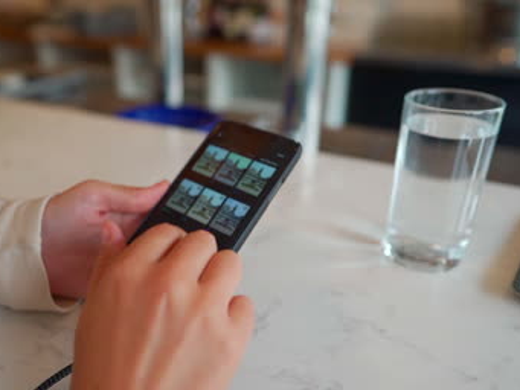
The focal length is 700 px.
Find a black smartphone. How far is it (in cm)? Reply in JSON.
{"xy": [227, 183], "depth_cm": 46.1}
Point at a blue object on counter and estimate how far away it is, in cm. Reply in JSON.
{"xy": [174, 116], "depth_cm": 91.1}
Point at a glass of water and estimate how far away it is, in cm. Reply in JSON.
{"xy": [439, 174], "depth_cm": 52.3}
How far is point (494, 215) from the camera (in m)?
0.58
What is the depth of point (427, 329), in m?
0.45
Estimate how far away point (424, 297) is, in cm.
47.7
